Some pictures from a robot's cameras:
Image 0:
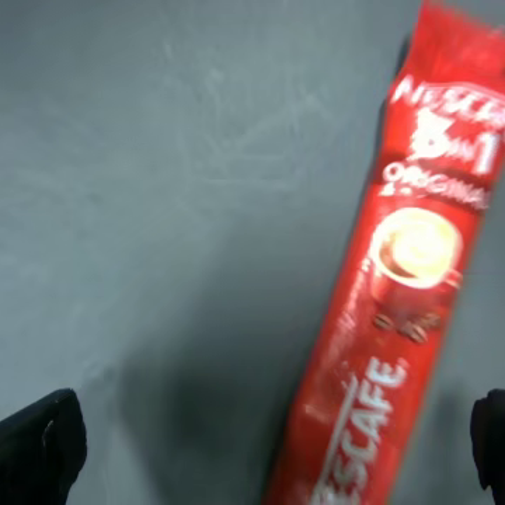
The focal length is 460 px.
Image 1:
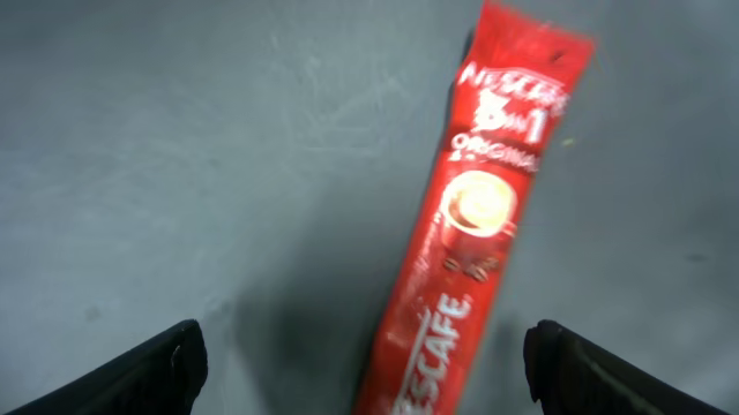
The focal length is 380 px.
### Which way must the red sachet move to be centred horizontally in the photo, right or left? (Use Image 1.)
Left

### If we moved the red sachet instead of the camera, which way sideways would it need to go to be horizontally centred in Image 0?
Left

